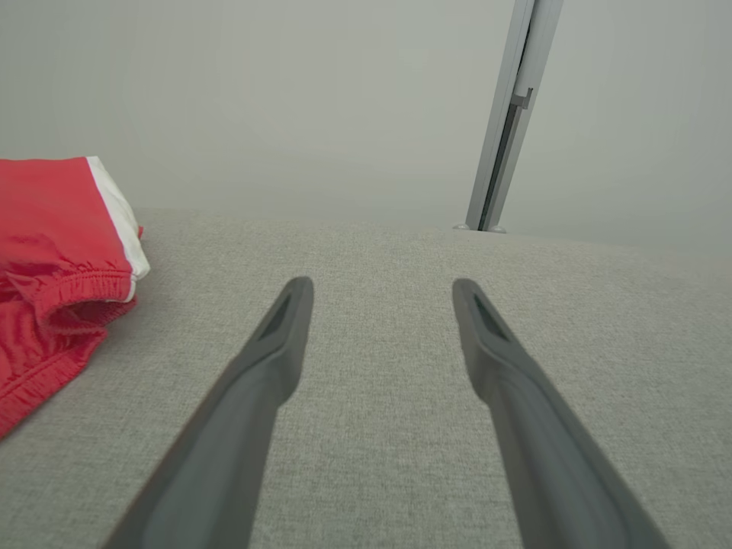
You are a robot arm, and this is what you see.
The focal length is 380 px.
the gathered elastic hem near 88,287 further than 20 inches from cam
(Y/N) N.
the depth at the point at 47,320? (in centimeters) Approximately 20.8 centimeters.
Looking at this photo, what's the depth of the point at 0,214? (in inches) Approximately 8.5 inches.
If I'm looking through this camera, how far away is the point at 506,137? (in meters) Approximately 0.670 meters.
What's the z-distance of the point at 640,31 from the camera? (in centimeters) Approximately 54.5 centimeters.
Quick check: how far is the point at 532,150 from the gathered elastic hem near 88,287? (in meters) Approximately 0.691 meters.
